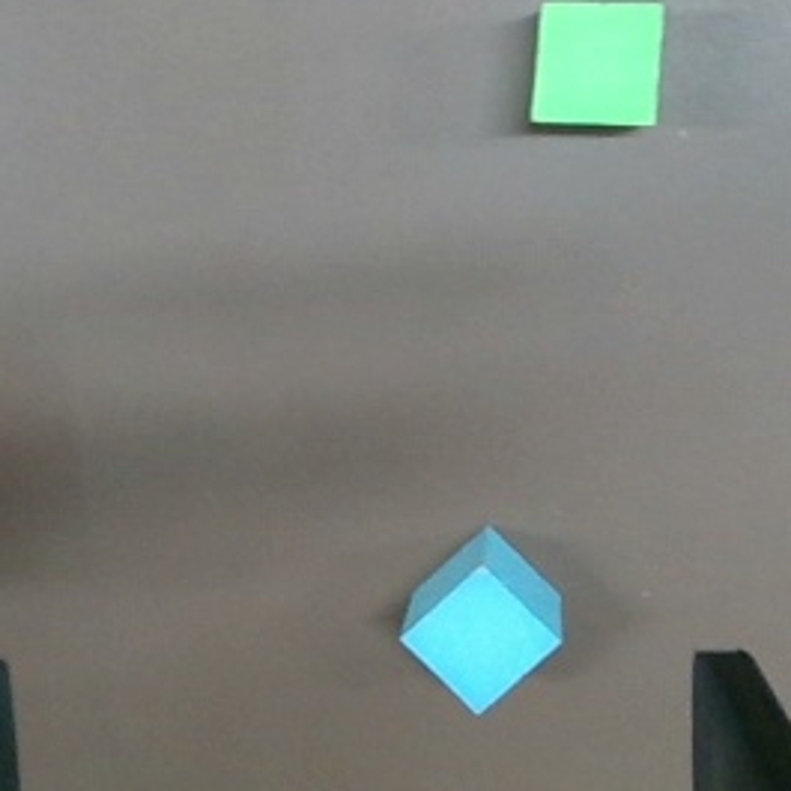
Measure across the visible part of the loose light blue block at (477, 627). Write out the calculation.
True size ≈ 7.7 cm
Opposite edges: (432, 673), (535, 570)
Apparent size = sqrt((535 - 432)^2 + (673 - 570)^2) = 146 px
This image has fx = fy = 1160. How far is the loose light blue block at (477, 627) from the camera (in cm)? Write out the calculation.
Depth = focal length * true size / apparent size = 1160 * 7.7 / 146 = 61.2 cm
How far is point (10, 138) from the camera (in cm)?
65.0
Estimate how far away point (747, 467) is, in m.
0.632
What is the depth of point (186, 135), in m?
0.641
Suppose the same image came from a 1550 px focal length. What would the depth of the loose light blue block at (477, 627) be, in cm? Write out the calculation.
Depth = focal length * true size / apparent size = 1550 * 7.7 / 146 = 81.7 cm
